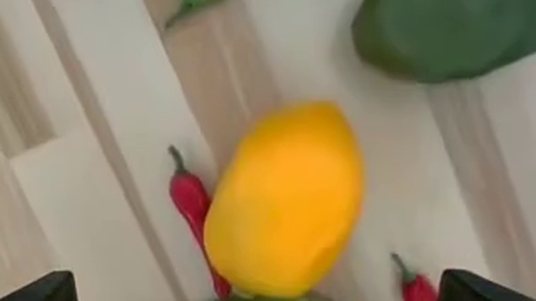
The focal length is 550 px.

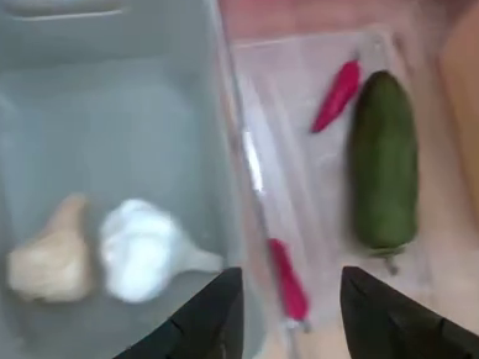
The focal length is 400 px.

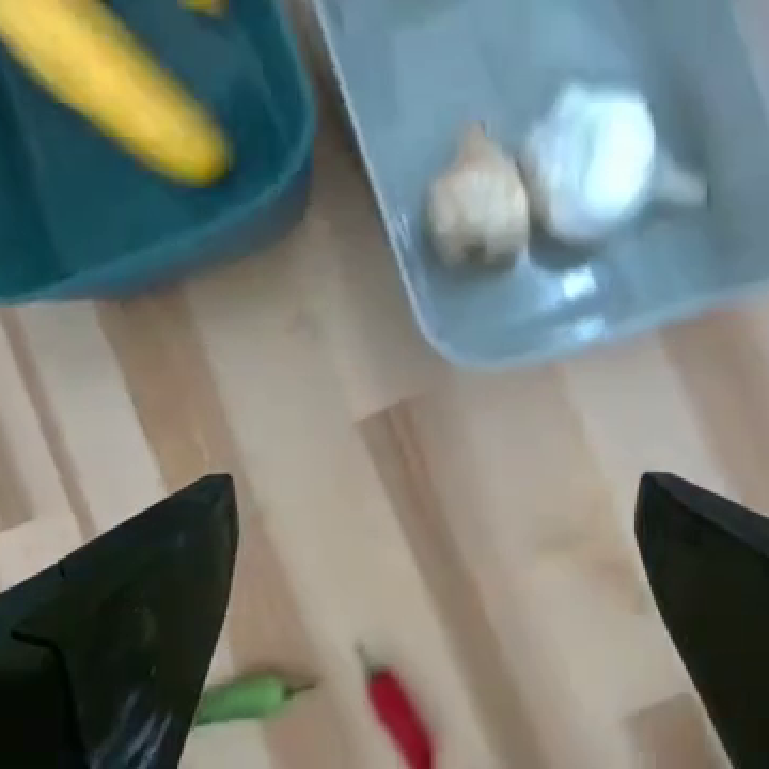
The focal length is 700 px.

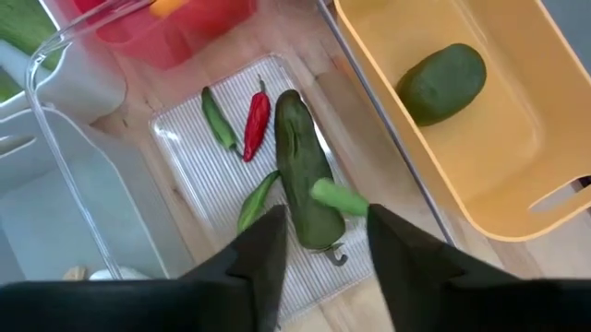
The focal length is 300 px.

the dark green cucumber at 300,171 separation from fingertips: 108 millimetres
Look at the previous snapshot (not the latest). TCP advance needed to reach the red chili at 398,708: 125 millimetres
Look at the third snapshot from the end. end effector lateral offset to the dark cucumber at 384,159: Right: 72 millimetres
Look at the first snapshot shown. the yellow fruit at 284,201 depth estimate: 186 millimetres
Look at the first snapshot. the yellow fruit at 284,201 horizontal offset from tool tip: Right: 15 millimetres
